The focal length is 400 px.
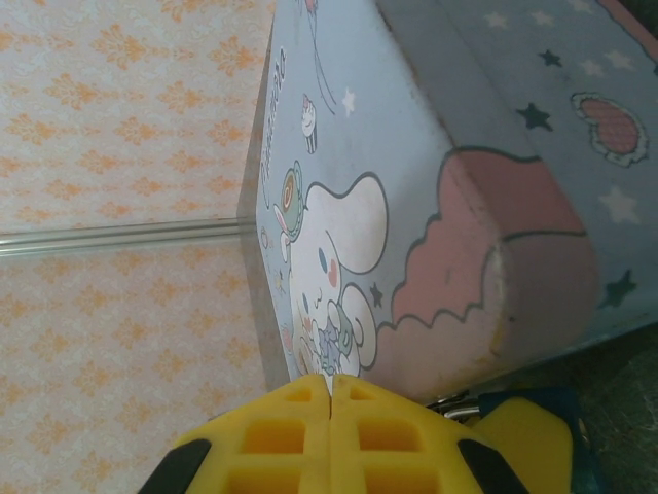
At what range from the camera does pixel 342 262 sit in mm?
116

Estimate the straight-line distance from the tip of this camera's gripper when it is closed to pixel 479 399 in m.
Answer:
0.041

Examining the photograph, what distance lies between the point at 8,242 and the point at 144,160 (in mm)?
323

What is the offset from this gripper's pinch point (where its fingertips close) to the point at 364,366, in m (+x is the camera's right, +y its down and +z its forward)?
(0.008, -0.001, 0.018)

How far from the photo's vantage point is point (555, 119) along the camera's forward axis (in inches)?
2.84

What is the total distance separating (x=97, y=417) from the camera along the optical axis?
2.168 feet

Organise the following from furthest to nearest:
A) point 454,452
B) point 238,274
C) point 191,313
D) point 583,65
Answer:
point 238,274 > point 191,313 > point 583,65 > point 454,452

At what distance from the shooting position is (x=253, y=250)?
67.3 centimetres

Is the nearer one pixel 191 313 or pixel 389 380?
pixel 389 380

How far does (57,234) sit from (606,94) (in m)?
0.869

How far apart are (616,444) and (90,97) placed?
593mm

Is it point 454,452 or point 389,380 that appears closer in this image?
point 454,452

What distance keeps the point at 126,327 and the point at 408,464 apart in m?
0.789

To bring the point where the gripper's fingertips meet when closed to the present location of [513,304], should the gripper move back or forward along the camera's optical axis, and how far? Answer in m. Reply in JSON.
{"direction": "back", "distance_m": 0.034}

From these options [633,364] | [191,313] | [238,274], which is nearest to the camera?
[633,364]

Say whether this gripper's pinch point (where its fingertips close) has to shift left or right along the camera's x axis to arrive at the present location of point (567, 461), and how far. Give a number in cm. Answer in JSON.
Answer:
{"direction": "right", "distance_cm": 5.4}

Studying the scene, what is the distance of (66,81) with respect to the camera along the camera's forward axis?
46.9 cm

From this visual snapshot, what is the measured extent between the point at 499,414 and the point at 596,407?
0.054 m

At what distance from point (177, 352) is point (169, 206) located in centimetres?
27.3

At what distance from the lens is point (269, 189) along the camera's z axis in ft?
0.610

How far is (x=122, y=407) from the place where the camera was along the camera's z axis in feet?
2.224

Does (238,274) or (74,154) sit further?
(238,274)

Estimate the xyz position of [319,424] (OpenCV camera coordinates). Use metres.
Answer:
(-0.002, 0.031, 0.069)

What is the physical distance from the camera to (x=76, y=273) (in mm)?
748

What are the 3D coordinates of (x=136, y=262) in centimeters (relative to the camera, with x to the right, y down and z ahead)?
(-38.8, 3.8, 78.7)

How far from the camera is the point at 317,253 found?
137mm

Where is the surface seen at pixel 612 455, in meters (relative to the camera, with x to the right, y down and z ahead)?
(0.089, 0.067, 0.127)
